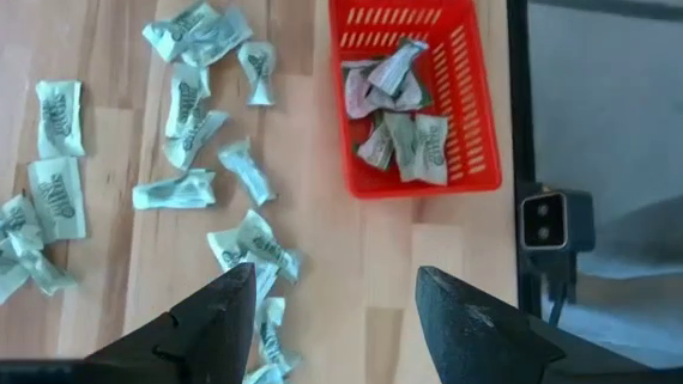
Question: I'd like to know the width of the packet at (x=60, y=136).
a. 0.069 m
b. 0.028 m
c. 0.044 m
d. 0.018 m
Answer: b

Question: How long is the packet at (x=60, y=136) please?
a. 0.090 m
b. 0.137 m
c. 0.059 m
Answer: c

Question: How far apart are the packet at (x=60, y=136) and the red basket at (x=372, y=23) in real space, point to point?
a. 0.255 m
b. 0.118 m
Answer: a

